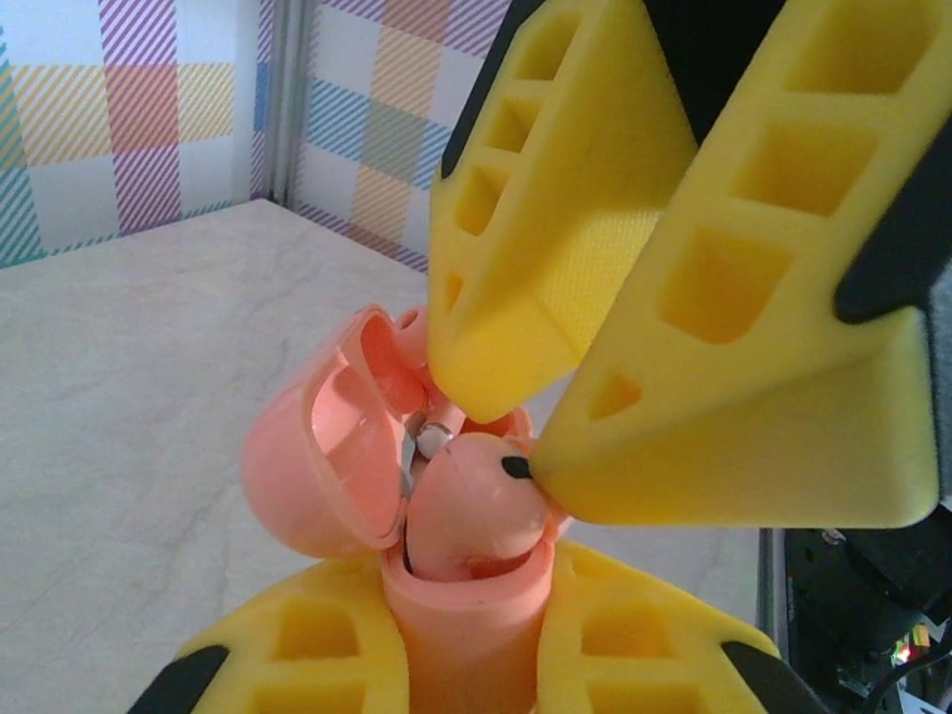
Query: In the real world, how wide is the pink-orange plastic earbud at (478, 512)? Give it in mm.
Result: 17 millimetres
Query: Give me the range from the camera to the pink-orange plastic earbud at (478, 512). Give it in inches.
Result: 2.6 inches
